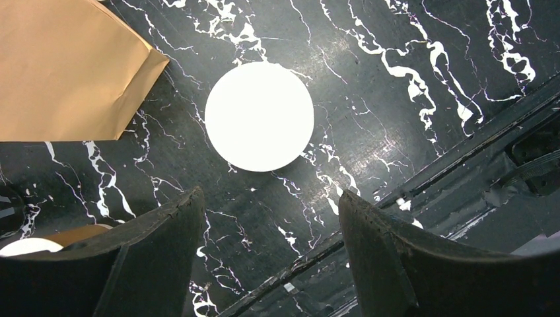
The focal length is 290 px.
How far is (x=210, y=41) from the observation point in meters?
0.318

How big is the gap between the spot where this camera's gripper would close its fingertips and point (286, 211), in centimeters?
18.6

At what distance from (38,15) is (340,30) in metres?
0.265

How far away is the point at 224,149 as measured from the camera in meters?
0.234

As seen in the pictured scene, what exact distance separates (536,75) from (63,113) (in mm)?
470

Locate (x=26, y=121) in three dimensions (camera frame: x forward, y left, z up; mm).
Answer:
(202, 178, 28)

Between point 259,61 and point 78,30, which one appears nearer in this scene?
point 78,30

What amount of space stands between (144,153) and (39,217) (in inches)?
6.00

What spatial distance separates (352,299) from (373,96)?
238 millimetres

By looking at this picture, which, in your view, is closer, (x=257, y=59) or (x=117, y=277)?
(x=117, y=277)

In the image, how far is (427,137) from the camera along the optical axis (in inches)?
12.60

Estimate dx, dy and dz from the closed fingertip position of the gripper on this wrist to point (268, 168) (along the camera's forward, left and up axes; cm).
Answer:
(8.5, 0.3, 1.2)

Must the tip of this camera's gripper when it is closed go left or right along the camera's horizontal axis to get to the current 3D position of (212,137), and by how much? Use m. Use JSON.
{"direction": "left", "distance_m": 0.048}

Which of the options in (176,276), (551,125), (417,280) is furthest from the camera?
(551,125)

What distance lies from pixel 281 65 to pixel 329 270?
9.56 inches

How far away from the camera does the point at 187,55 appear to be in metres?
0.320

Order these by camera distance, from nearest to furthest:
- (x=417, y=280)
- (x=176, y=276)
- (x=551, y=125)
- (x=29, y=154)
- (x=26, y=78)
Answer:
(x=417, y=280) → (x=176, y=276) → (x=26, y=78) → (x=551, y=125) → (x=29, y=154)

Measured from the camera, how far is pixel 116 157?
1.082 ft

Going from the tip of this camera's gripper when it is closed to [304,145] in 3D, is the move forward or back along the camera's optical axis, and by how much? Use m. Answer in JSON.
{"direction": "forward", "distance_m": 0.083}

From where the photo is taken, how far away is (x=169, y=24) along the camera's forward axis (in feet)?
1.042

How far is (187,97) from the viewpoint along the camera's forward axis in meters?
0.323

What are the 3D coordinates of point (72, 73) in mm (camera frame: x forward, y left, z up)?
(208, 150, 65)

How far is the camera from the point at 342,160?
0.324m

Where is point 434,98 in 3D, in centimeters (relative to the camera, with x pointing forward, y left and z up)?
(31.7, -17.8, 7.0)

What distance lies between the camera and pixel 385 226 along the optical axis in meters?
0.094

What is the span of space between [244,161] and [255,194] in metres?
0.103
